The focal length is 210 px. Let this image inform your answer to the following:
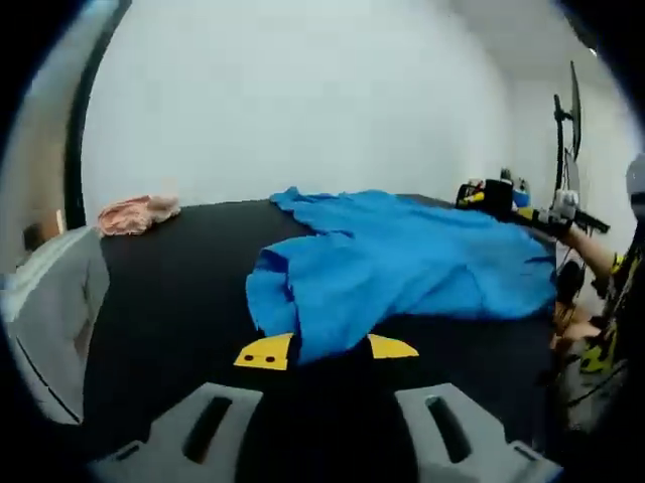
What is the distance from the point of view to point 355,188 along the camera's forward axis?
78.6cm

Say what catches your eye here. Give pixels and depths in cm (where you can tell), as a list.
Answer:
- crumpled bright blue cloth [403, 267]
- black tabletop [170, 303]: 13.8 cm

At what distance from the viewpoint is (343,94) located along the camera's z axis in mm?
620

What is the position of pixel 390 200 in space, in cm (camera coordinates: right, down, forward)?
(18.8, -12.3, 60.1)

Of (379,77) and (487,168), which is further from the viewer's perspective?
(487,168)

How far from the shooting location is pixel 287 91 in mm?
534

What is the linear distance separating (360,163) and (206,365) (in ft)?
2.576

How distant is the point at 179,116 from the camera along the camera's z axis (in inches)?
16.22

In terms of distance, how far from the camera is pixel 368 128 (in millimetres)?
718

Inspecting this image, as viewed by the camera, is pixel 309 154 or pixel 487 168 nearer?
pixel 309 154

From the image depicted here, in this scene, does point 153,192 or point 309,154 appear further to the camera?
point 309,154

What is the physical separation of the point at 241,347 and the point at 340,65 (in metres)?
0.838

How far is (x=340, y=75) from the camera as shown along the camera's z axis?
0.585 metres

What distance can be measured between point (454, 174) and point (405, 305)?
1.284 m

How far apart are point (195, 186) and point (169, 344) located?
548mm

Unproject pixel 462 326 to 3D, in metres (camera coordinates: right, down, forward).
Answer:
(0.100, 0.062, 0.125)

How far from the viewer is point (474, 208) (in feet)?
2.129

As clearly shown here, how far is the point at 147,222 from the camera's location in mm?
293
